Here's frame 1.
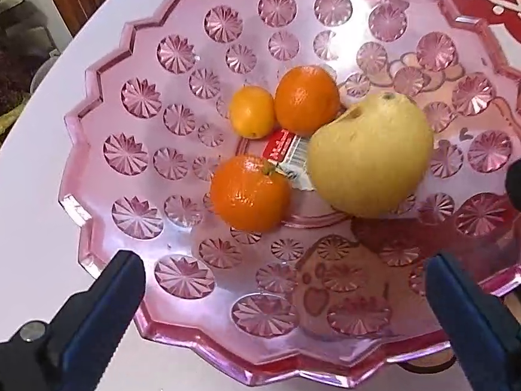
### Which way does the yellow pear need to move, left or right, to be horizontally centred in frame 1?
left

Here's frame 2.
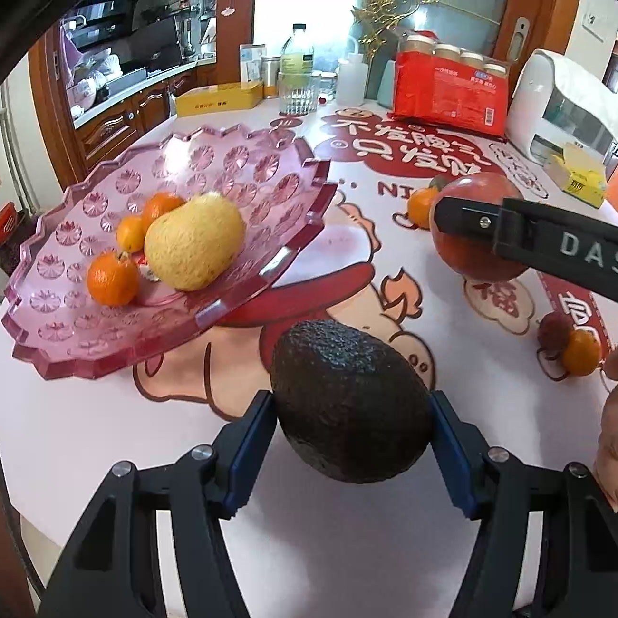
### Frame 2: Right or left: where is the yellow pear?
left

